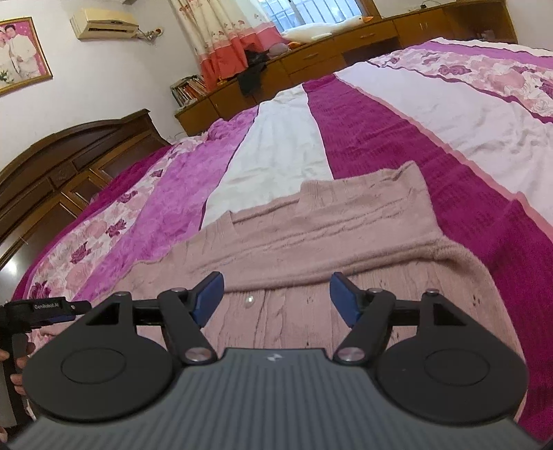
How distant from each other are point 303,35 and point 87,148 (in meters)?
2.105

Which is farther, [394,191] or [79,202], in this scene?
[79,202]

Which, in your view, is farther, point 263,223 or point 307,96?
point 307,96

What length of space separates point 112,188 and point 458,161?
133.9 cm

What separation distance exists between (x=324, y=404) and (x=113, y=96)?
2.284 metres

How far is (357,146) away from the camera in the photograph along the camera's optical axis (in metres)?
0.462

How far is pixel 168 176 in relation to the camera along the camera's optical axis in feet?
3.074

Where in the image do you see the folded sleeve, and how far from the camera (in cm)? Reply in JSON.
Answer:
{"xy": [328, 252], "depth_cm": 27.5}

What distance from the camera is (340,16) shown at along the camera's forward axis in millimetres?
2209

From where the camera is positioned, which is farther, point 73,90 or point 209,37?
point 209,37

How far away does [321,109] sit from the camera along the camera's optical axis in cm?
76.4

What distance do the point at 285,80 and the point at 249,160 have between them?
1803 mm

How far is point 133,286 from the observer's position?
0.415m

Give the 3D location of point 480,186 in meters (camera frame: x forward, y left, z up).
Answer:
(0.225, -0.231, 0.034)

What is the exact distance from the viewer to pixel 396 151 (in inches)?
14.85

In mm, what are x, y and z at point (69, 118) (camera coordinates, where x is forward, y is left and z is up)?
(1186, 1343, 629)

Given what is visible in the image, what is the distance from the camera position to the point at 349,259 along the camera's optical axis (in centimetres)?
23.7

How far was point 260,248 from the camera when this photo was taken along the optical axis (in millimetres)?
344
